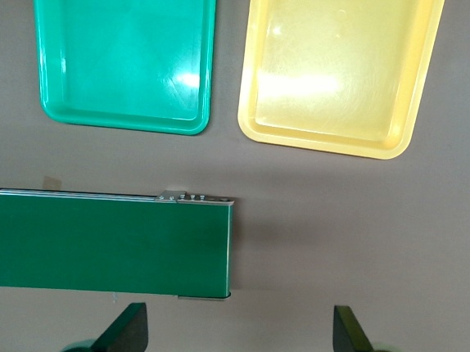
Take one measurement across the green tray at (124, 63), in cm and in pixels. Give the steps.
Actual size ≈ 25.1 cm
Edges: (38, 67), (210, 67)
Apparent size = 210 - 38 = 172 px
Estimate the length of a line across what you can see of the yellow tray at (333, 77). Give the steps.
Actual size ≈ 27.1 cm
Edges: (244, 61), (424, 80)
Apparent size = sqrt((424 - 244)^2 + (80 - 61)^2) = 181 px
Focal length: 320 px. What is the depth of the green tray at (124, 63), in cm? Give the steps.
Distance from the camera = focal length * actual size / apparent size = 320 * 25.1 / 172 = 46.7 cm
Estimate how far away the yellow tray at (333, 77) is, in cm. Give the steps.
Distance from the camera = focal length * actual size / apparent size = 320 * 27.1 / 181 = 47.9 cm
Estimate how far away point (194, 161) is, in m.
0.514
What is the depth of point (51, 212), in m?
0.461
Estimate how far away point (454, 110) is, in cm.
49.5
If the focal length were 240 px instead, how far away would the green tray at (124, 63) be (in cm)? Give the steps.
Distance from the camera = focal length * actual size / apparent size = 240 * 25.1 / 172 = 35.0 cm
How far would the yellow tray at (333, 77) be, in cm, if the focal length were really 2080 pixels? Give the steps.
Distance from the camera = focal length * actual size / apparent size = 2080 * 27.1 / 181 = 311.4 cm
